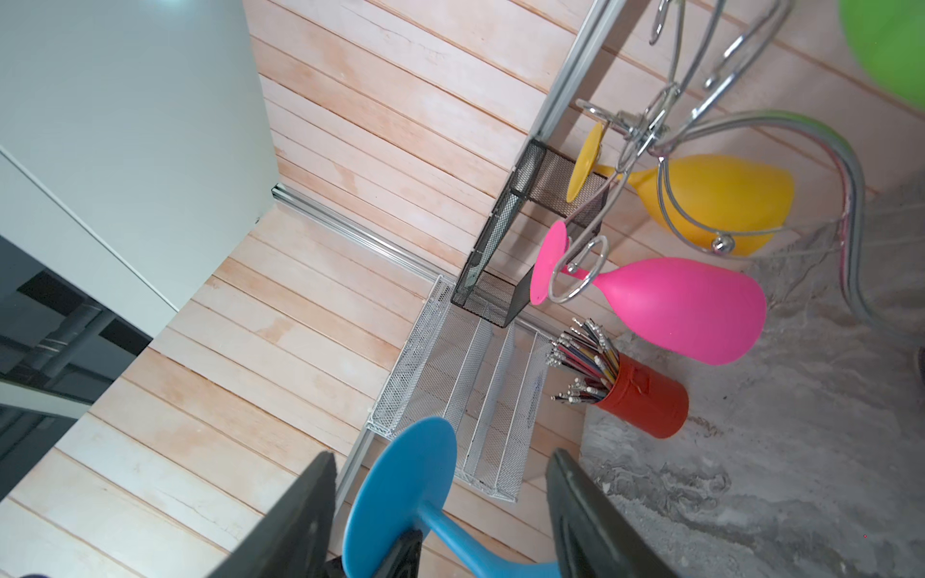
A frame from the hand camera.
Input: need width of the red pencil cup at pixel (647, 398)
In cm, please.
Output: 11.4 centimetres
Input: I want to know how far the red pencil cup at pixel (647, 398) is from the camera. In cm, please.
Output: 47.9 centimetres
